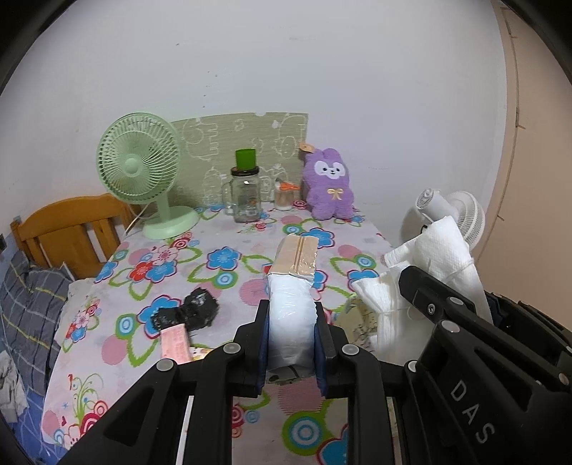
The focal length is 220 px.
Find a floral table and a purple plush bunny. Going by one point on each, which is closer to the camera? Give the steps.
Floral table: pixel (229, 283), depth ≈ 38.0 cm
Purple plush bunny: pixel (329, 186), depth ≈ 56.3 cm
Depths: 38.0 < 56.3
Closer: floral table
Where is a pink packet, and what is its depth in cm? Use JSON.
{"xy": [174, 345], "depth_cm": 23.4}
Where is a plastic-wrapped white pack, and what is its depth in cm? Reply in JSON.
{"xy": [290, 322], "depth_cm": 9.7}
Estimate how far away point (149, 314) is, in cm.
30.4
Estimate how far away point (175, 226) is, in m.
0.514
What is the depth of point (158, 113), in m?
0.466
